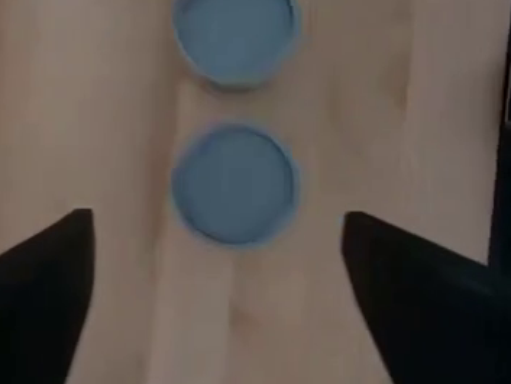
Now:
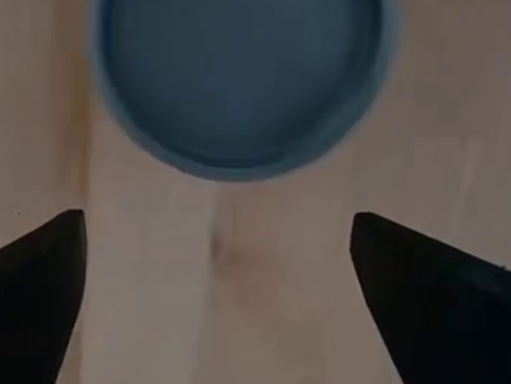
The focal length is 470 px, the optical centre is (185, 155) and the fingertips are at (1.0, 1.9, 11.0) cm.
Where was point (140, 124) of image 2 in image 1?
[191, 224]
